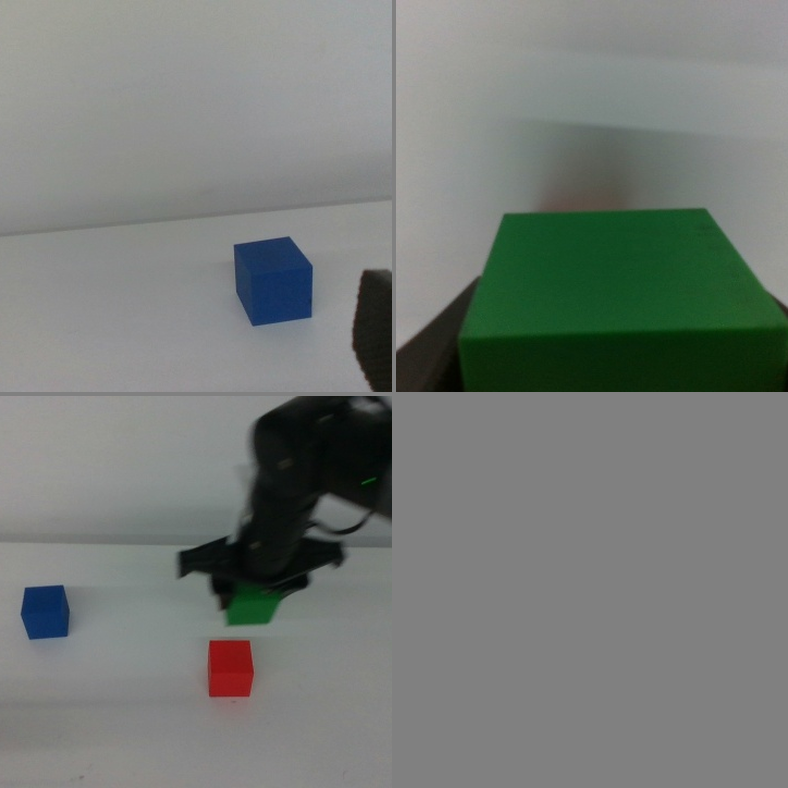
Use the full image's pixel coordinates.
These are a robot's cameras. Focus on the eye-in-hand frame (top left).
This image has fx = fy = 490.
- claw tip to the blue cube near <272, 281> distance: 289 mm
